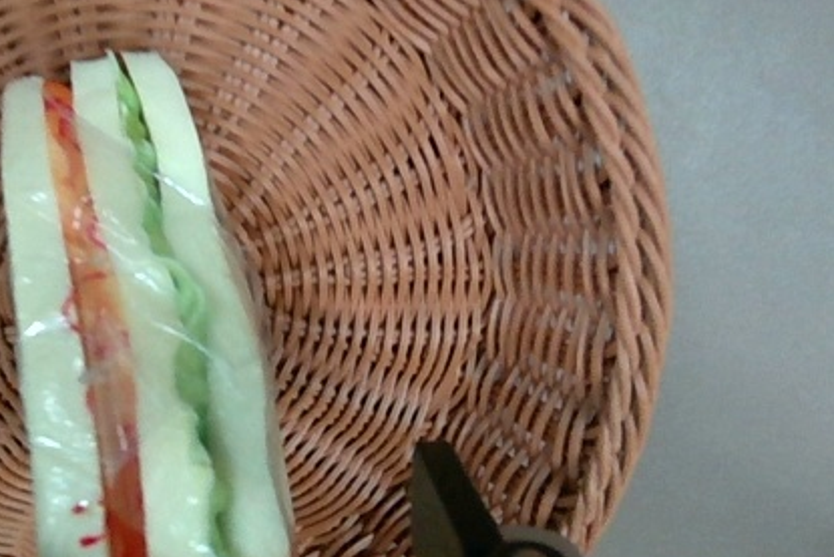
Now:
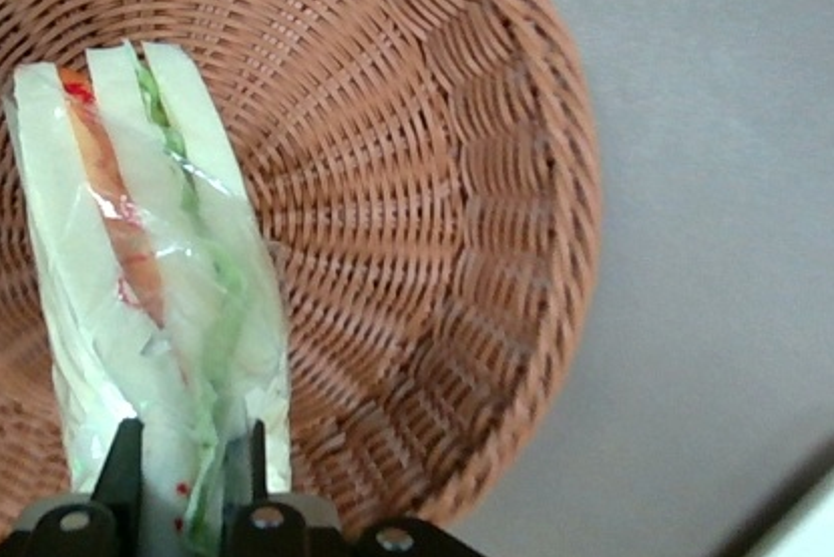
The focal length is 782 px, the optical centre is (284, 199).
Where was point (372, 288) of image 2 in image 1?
[391, 355]
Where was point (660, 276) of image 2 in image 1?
[723, 307]
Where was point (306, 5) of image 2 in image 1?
[283, 21]
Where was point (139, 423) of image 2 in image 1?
moved
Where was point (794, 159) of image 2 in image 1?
out of view
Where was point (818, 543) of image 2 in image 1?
out of view
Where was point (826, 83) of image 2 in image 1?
out of view
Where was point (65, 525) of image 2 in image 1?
on the gripper
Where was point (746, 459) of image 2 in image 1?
out of view
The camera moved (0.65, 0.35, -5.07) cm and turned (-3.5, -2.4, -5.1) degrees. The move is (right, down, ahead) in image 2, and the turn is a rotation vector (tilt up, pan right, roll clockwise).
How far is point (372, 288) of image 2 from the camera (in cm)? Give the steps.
Same point in image 1: (391, 355)
Lens distortion: small
Without the rotation = (391, 355) rotated by (3.5, 2.4, 5.1) degrees = (411, 317)
Parallax in x = 411 - 372 = 39 px
Pixels from centre = 411 - 284 = 127 px
Depth = (focal length * move right - pixels from centre * move ahead) / parallax = (782 * 0.65 - 127 * (-5.07)) / 39 = (508.3 - (-643.89)) / 39 = 1152.19 / 39 = 29.5 cm
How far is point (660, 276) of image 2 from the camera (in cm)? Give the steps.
Same point in image 1: (723, 307)
Lens distortion: small
Without the rotation = (723, 307) rotated by (3.5, 2.4, 5.1) degrees = (754, 301)
Parallax in x = 754 - 660 = 94 px
Pixels from centre = 754 - 284 = 470 px
Depth = (focal length * move right - pixels from centre * move ahead) / parallax = (782 * 0.65 - 470 * (-5.07)) / 94 = (508.3 - (-2382.9)) / 94 = 2891.2 / 94 = 30.8 cm
